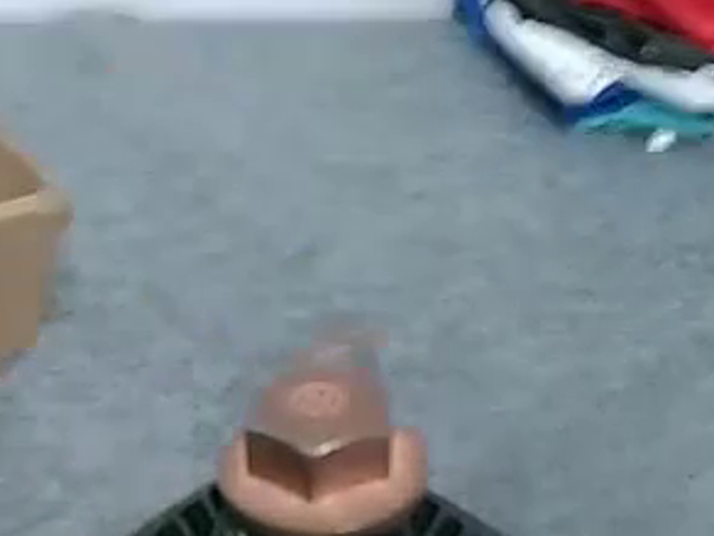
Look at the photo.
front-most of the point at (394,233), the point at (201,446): The point at (201,446).
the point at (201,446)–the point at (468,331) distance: 0.13 meters.
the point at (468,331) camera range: 0.42 meters.
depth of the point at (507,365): 0.42 meters.
